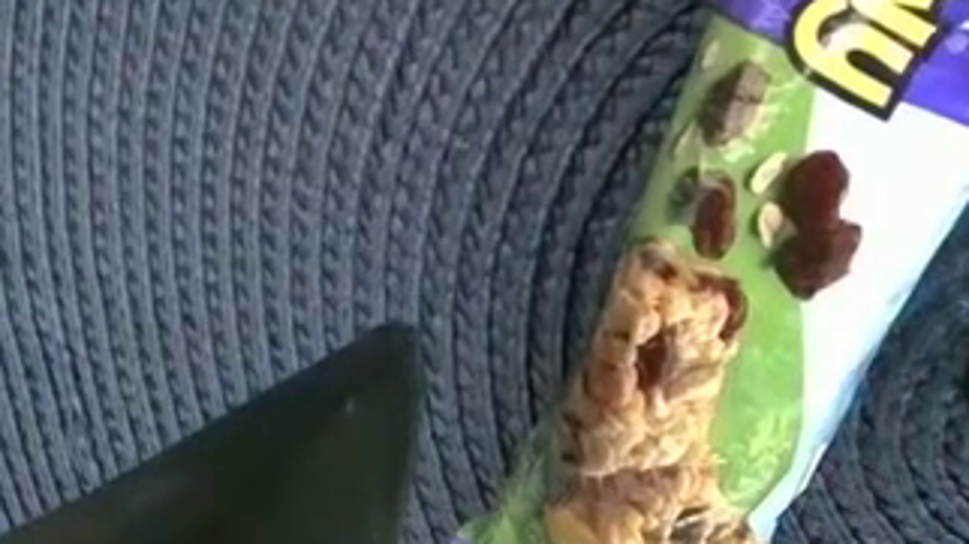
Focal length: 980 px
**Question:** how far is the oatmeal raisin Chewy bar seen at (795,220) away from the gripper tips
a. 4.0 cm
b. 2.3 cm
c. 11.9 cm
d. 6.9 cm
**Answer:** b. 2.3 cm

